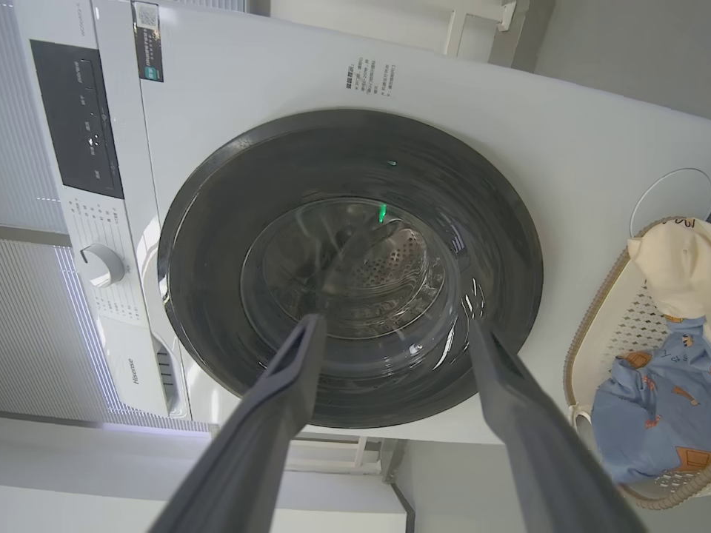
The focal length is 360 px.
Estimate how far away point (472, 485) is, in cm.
104.5
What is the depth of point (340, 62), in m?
0.339
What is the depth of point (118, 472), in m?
1.452
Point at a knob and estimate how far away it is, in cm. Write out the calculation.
Location: (102, 265)
Edge pixels: (91, 244), (111, 284)
Size in the image = sqrt((111 - 91)^2 + (284 - 244)^2) = 45 px
Real size ≈ 5.4 cm
Depth = focal length * real size / size in the image = 360 * 5.4 / 45 = 43.2 cm
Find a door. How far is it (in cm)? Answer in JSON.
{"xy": [224, 223], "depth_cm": 39.0}
